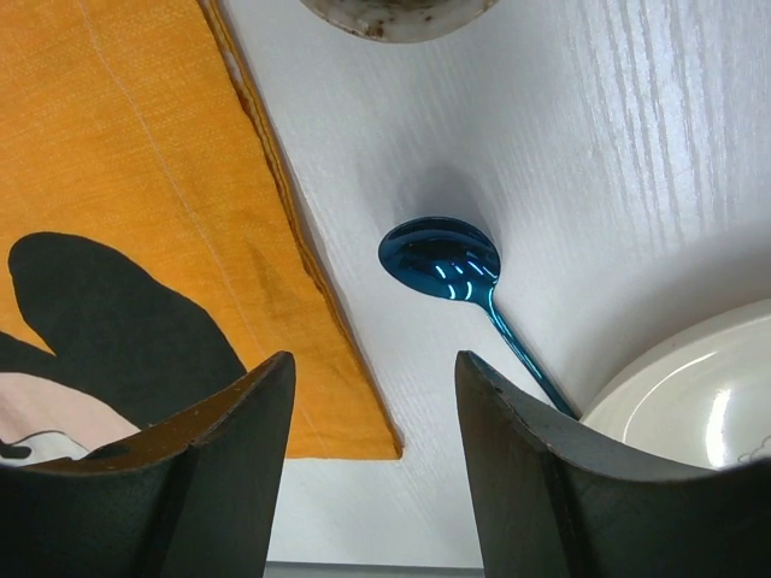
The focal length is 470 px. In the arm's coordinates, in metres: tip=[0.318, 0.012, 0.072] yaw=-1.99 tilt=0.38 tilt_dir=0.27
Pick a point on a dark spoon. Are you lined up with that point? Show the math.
Dark spoon: pixel (442, 258)
Going straight down, the gripper lands at: (400, 289)
Error right in the picture ≈ 0.015 m
Error up in the picture ≈ 0.018 m
Picture right, in the arm's axes = (cos(yaw), sin(yaw)) = (cos(-1.99), sin(-1.99)) = (-0.407, -0.913)
Picture up, in the arm's axes = (-sin(yaw), cos(yaw)) = (0.913, -0.407)
Move = error right × picture right + error up × picture up = 0.015 × (-0.407, -0.913) + 0.018 × (0.913, -0.407) = (0.010, -0.021) m
Target = tip + move = (0.318, 0.012) + (0.010, -0.021) = (0.328, -0.009) m
Distance to move = √(0.010² + (-0.021)²) = 0.023 m
Lined up (within 0.02 m)? 0.023 ≥ 0.02, so no
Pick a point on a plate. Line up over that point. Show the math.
Plate: pixel (692, 402)
Going straight down, the gripper lands at: (400, 289)
Error right in the picture ≈ 0.124 m
Error up in the picture ≈ -0.045 m
Picture right, in the arm's axes = (cos(yaw), sin(yaw)) = (cos(-1.99), sin(-1.99)) = (-0.407, -0.913)
Picture up, in the arm's axes = (-sin(yaw), cos(yaw)) = (0.913, -0.407)
Move = error right × picture right + error up × picture up = 0.124 × (-0.407, -0.913) + (-0.045) × (0.913, -0.407) = (-0.092, -0.095) m
Target = tip + move = (0.318, 0.012) + (-0.092, -0.095) = (0.226, -0.083) m
Distance to move = √((-0.092)² + (-0.095)²) = 0.132 m
Already lined up (within 0.02 m)? 0.132 ≥ 0.02, so no
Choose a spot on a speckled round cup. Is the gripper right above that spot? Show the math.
Speckled round cup: pixel (383, 21)
Going straight down, the gripper lands at: (400, 289)
Error right in the picture ≈ -0.003 m
Error up in the picture ≈ 0.092 m
Picture right, in the arm's axes = (cos(yaw), sin(yaw)) = (cos(-1.99), sin(-1.99)) = (-0.407, -0.913)
Picture up, in the arm's axes = (-sin(yaw), cos(yaw)) = (0.913, -0.407)
Move = error right × picture right + error up × picture up = -0.003 × (-0.407, -0.913) + 0.092 × (0.913, -0.407) = (0.085, -0.035) m
Target = tip + move = (0.318, 0.012) + (0.085, -0.035) = (0.403, -0.023) m
Distance to move = √(0.085² + (-0.035)²) = 0.092 m
Lined up (within 0.02 m)? 0.092 ≥ 0.02, so no
